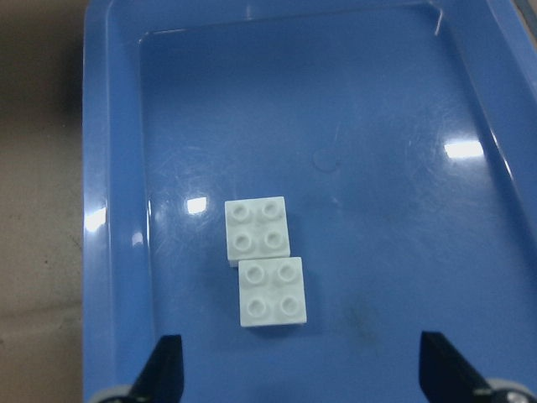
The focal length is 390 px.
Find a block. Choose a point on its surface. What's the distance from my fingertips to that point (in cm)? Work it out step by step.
Where the fingertips would meet: at (299, 344), depth ~ 16.0 cm
Block: at (271, 283), depth ~ 19.0 cm
Forward = object depth - fingertip depth = 19.0 - 16.0 = 3.0 cm
Right of the fingertips ~ -1.2 cm
Down from the fingertips ~ -1.9 cm
Distance = sqrt(forward**2 + right**2 + down**2) = sqrt(3.0**2 + (-1.2)**2 + (-1.9)**2) = 3.7 cm
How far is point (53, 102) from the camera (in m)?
0.25
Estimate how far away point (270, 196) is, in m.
0.23
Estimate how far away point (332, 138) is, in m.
0.24
